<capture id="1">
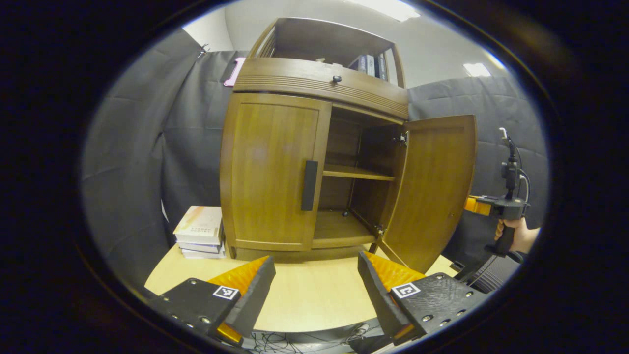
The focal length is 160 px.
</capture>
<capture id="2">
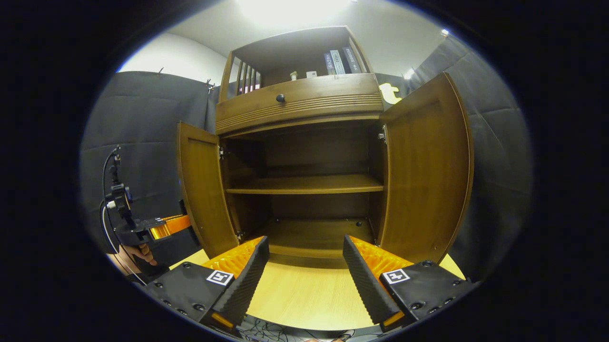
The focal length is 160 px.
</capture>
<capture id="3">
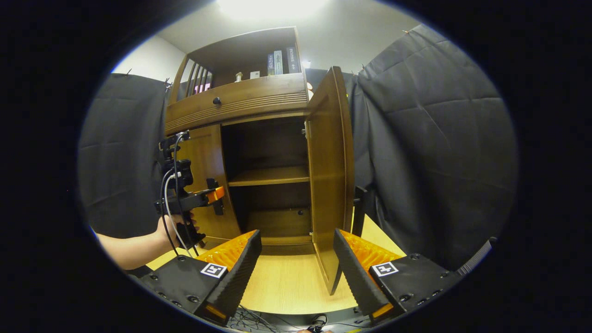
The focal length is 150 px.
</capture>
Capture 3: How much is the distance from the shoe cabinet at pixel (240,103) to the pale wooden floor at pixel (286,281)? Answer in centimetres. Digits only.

72.3

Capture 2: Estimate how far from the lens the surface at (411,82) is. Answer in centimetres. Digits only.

87.2

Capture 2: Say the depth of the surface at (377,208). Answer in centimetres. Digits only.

52.3

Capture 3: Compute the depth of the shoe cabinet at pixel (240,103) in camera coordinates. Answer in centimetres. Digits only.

40.1

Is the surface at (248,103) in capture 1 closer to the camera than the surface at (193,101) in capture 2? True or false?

True

